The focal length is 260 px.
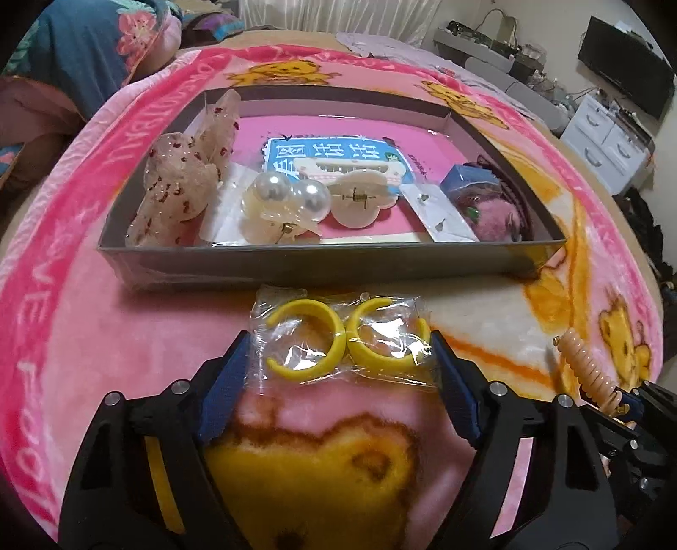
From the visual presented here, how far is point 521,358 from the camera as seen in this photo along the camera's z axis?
0.407ft

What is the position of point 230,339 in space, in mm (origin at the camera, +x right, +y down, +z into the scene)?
(-50, 33, 111)

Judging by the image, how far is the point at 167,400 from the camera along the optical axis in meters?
0.06

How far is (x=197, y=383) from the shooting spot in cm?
7.4

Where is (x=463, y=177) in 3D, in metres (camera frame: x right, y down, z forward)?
(0.094, -0.069, 0.170)

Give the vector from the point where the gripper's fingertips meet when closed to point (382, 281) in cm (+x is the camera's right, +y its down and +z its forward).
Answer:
(2.4, -2.8, 0.7)

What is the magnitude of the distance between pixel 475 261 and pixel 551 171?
40.1 cm

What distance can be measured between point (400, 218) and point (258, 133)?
162 millimetres

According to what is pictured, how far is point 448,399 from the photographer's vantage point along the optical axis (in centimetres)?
8.5

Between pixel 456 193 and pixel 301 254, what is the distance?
138 mm

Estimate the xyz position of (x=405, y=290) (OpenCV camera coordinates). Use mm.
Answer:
(37, 11, 140)

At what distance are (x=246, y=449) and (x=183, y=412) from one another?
38 millimetres

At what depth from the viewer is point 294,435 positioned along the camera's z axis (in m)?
0.09

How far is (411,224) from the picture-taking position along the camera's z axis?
0.17 m

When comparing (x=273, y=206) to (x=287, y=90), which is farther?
(x=287, y=90)

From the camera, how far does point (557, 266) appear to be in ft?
0.61

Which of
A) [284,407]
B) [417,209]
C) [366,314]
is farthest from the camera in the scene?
[417,209]

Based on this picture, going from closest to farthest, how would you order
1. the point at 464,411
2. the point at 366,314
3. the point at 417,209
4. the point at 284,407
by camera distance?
the point at 464,411
the point at 284,407
the point at 366,314
the point at 417,209

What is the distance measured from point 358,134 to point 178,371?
0.25 metres

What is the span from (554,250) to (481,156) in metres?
0.11

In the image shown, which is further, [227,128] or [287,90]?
[287,90]

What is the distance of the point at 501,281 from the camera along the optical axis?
0.520 ft

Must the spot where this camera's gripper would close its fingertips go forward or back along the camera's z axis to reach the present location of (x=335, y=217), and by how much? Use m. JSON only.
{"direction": "forward", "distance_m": 0.024}

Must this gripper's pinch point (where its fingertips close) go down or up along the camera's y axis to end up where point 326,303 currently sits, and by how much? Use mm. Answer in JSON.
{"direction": "up", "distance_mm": 18}

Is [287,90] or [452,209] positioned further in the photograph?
[287,90]

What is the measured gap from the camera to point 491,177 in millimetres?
175

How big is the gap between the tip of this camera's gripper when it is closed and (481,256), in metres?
0.09
